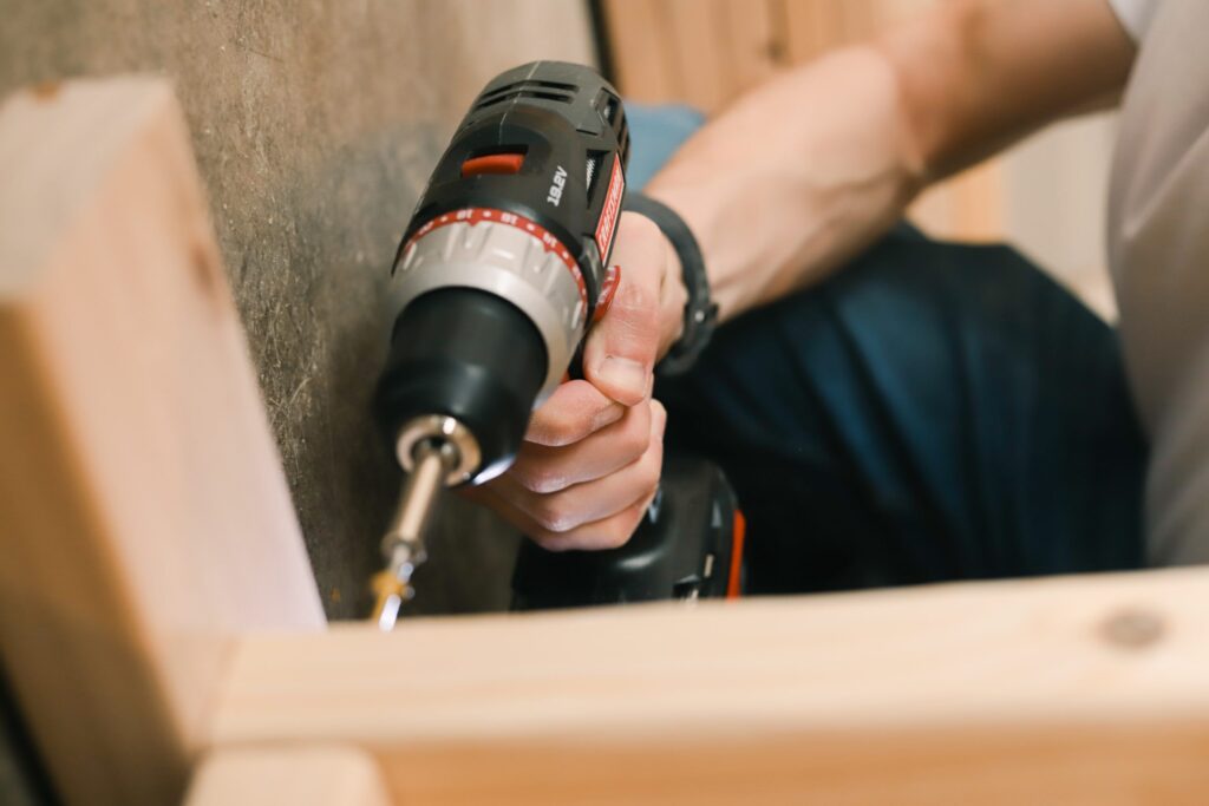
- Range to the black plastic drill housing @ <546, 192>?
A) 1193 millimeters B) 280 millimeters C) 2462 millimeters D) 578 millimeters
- D
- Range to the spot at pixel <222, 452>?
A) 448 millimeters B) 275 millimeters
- A
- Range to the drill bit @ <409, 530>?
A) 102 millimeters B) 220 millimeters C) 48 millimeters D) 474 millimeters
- D
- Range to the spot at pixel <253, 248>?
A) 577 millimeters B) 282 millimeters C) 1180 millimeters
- A
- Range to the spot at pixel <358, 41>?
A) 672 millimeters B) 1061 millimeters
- A
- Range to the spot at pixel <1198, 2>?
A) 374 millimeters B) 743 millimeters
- B
